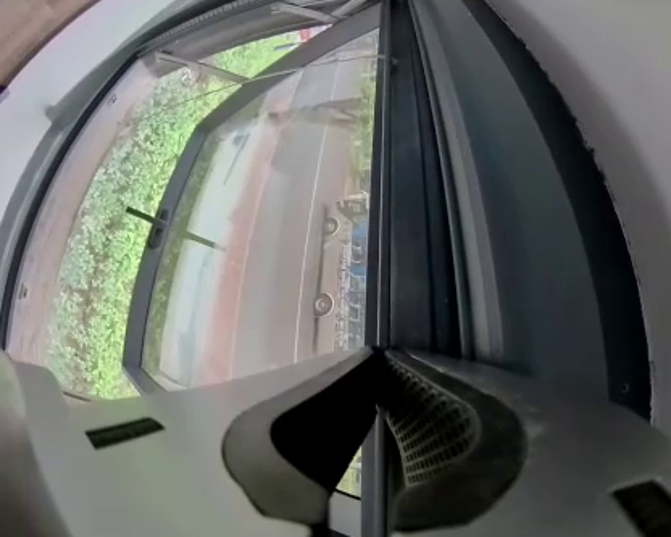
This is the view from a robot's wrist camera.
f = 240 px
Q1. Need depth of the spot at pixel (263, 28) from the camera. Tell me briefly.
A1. The depth is 39.1 centimeters.

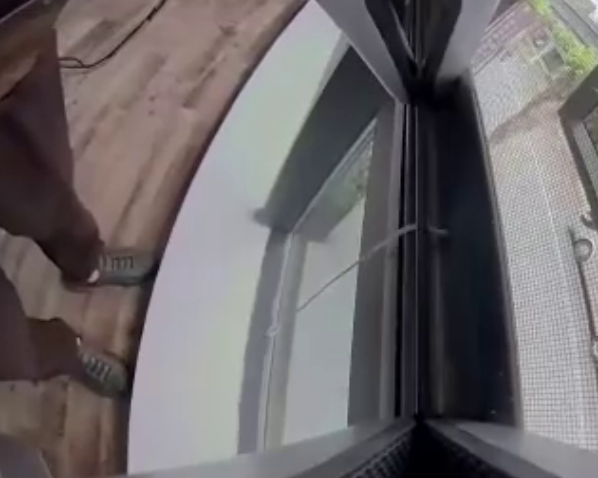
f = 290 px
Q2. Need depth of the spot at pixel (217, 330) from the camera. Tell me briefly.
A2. The depth is 90.4 centimeters.

